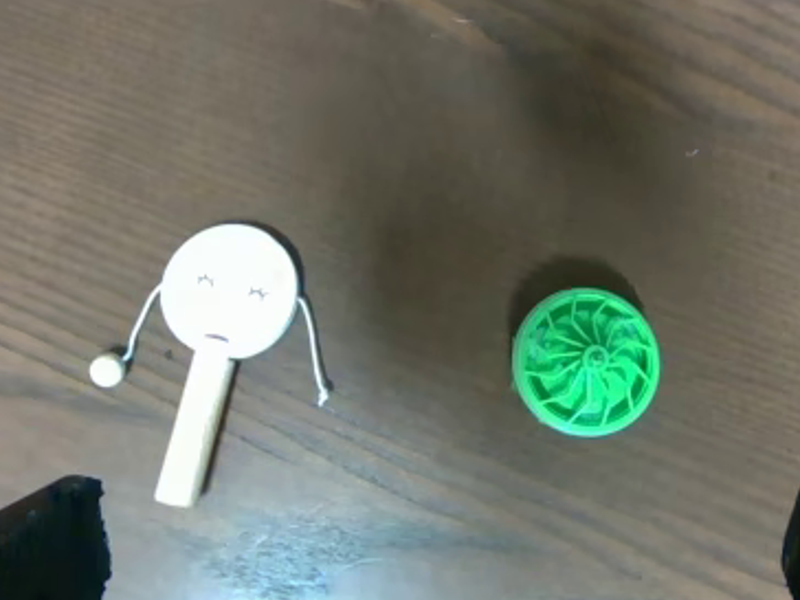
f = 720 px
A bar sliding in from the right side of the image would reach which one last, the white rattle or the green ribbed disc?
The white rattle.
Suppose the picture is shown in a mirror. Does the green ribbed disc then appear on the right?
No.
